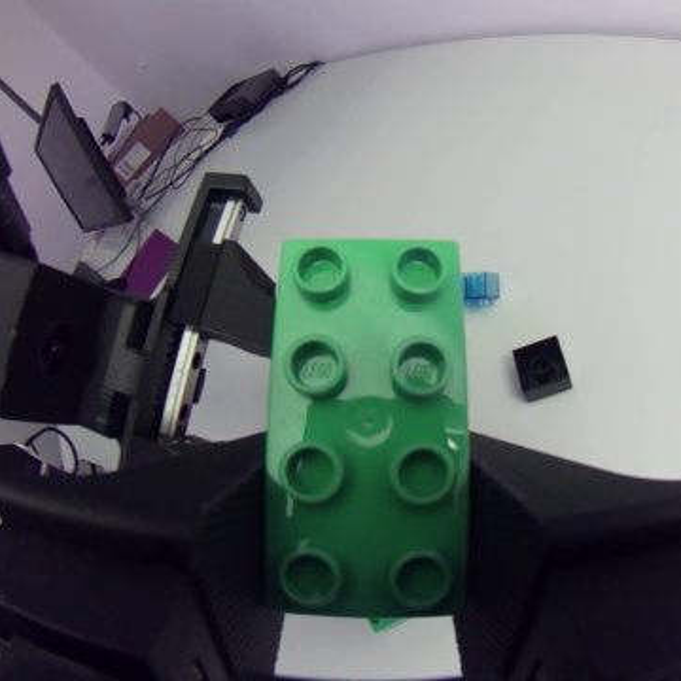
the dark green brick near (364, 445) width, estimated - 3.8cm
the black brick near (543, 366) or the dark green brick near (364, 445) farther away - the black brick
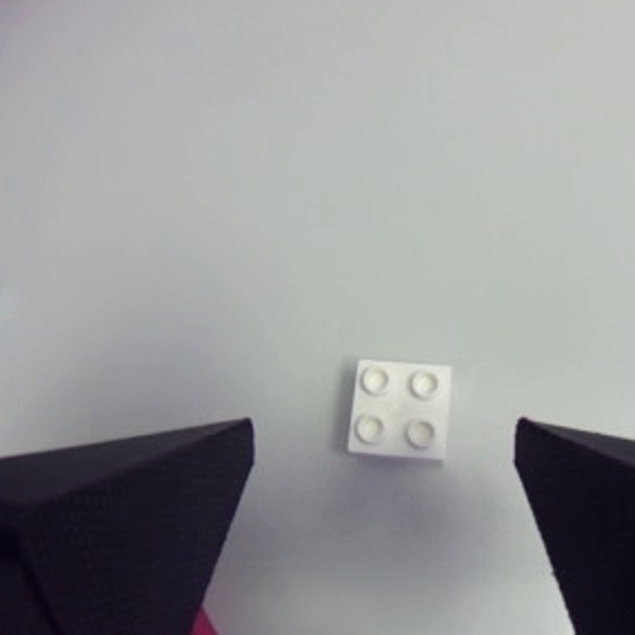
the single white brick width, estimated - 3.2cm
